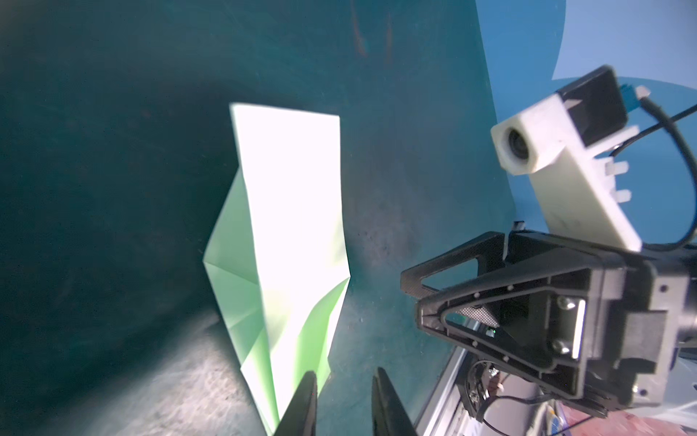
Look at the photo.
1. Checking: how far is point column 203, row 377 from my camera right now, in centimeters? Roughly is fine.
Approximately 13cm.
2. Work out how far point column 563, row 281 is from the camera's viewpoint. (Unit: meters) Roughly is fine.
Approximately 0.11m.
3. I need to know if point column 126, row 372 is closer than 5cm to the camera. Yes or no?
No.
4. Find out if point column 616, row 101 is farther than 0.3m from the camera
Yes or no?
No.
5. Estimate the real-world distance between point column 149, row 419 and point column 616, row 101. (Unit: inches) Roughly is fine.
Approximately 10in.
